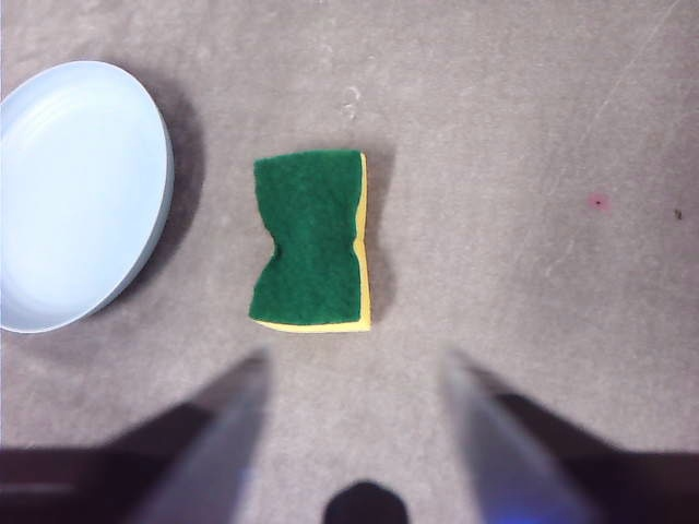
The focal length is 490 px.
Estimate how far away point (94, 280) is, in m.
0.348
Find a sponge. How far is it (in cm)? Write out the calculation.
Position in the image: (311, 241)
Endpoints: (310, 151), (310, 332)
Size in the image = 332 - 151 = 181 px
Actual size ≈ 10.2 cm
Depth = focal length · actual size / size in the image = 490 · 10.2 / 181 = 27.6 cm
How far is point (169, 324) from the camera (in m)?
0.332
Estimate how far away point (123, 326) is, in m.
0.344
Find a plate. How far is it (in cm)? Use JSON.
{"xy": [76, 191], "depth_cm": 37.3}
